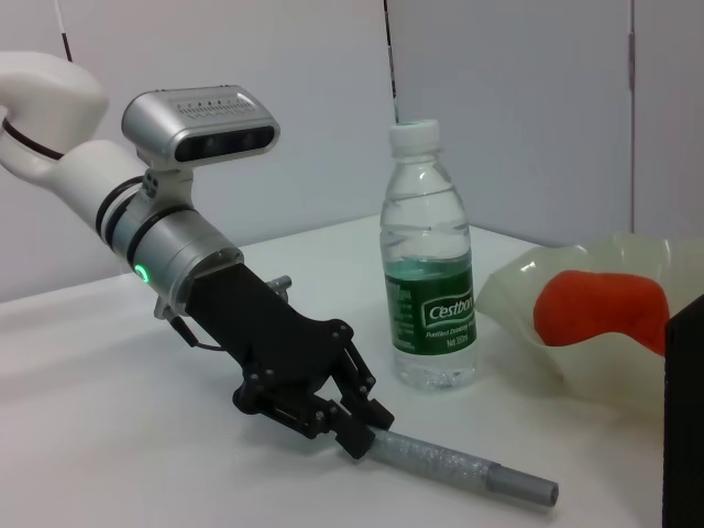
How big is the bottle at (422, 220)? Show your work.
Actual size ≈ 17.5 cm
Edges: (412, 122), (441, 387)
Size in pixels = √((441 − 412)² + (387 − 122)²) = 267 px
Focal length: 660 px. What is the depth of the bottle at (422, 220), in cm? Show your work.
Distance = focal length × actual size / size in pixels = 660 × 17.5 / 267 = 43.3 cm
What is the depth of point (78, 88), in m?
0.46
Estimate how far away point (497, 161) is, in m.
0.78
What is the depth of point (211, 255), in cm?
39.3
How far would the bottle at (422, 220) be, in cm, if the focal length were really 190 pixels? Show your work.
Distance = focal length × actual size / size in pixels = 190 × 17.5 / 267 = 12.5 cm
